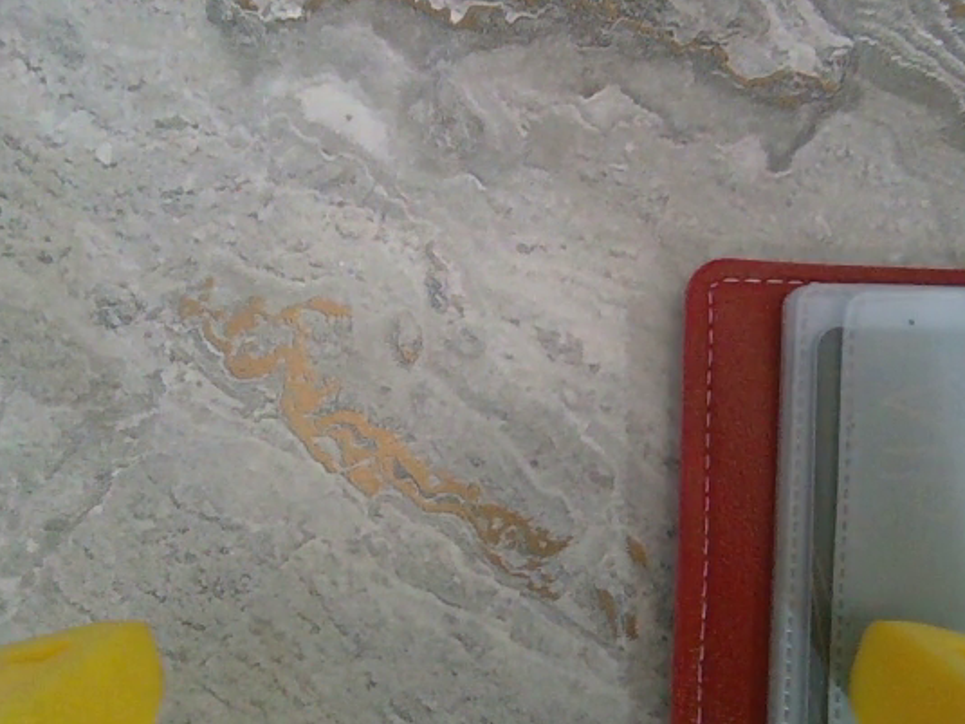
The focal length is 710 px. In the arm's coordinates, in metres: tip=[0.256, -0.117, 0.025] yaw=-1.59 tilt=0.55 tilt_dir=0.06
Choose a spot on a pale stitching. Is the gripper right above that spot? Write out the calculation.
Pale stitching: pixel (713, 286)
Spot straight below the gripper: (509, 638)
Gap right in the picture ≈ 0.031 m
Gap up in the picture ≈ 0.053 m
Picture right, in the arm's axes = (cos(yaw), sin(yaw)) = (cos(-1.59), sin(-1.59)) = (-0.019, -1.000)
Picture up, in the arm's axes = (-sin(yaw), cos(yaw)) = (1.000, -0.019)
Move = gap right * picture right + gap up * picture up = 0.031 * (-0.019, -1.000) + 0.053 * (1.000, -0.019) = (0.052, -0.032) m
New position = tip + move = (0.256, -0.117) + (0.052, -0.032) = (0.308, -0.149) m
Distance to move = sqrt(0.052^2 + (-0.032)^2) = 0.061 m
Lined up (within 0.02 m)? 0.061 >= 0.02, so no
